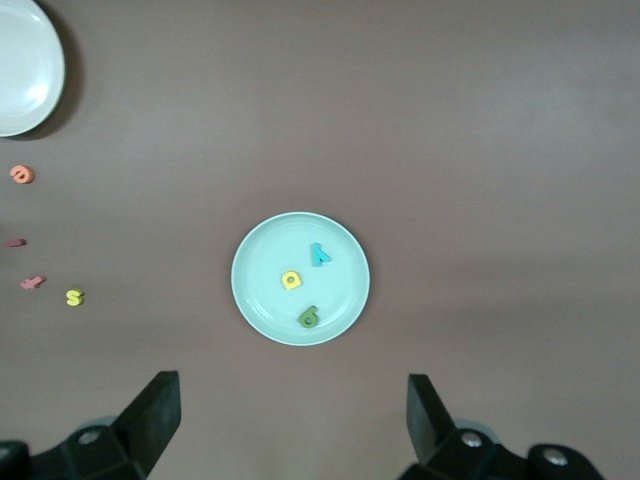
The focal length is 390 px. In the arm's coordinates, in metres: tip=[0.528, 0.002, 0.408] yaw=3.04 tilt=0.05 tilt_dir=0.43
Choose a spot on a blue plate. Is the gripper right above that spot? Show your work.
Blue plate: at (310, 249)
Where the gripper would land: (323, 243)
Offset right in the picture ≈ -0.020 m
Offset up in the picture ≈ -0.009 m
Picture right, in the arm's axes = (cos(yaw), sin(yaw)) = (cos(3.04), sin(3.04)) = (-0.995, 0.101)
Picture up, in the arm's axes = (-sin(yaw), cos(yaw)) = (-0.101, -0.995)
Move = offset right × picture right + offset up × picture up = -0.020 × (-0.995, 0.101) + (-0.009) × (-0.101, -0.995) = (0.021, 0.007) m
Goal = tip + move = (0.528, 0.002) + (0.021, 0.007) = (0.549, 0.009) m
Length of the move = √(0.021² + 0.007²) = 0.022 m
Lined up (within 0.02 m)? 0.022 ≥ 0.02, so no
